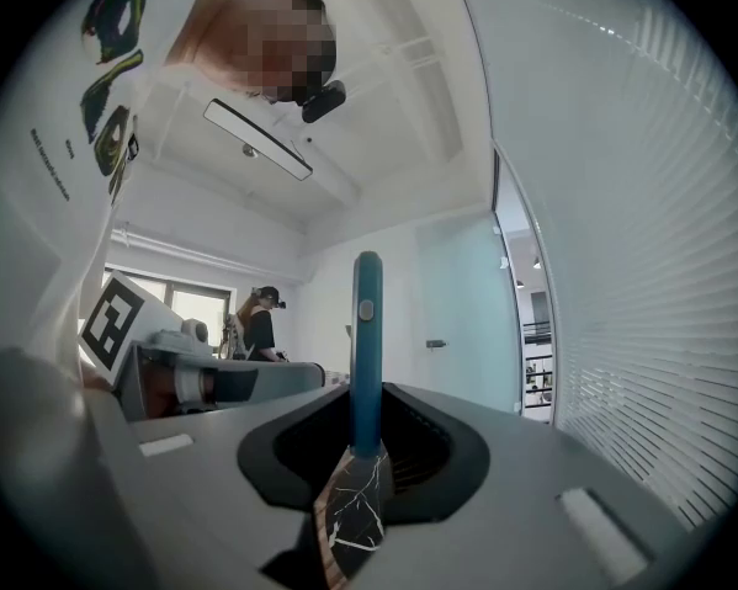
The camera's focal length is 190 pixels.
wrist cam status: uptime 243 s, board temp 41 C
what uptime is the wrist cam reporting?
The wrist cam reports an uptime of 243 s.
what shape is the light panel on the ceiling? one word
Rectangular
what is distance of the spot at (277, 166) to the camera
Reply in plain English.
About 2.21 m.
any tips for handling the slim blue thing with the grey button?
Hold it by the sides of its body and avoid pressing the grey button.
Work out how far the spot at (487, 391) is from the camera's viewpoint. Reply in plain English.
1.55 m.
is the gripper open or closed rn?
Looks closed on an object
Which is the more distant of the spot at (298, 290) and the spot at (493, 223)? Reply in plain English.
The spot at (298, 290).
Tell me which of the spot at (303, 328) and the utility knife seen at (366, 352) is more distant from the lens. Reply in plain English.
The spot at (303, 328) sits farther back.
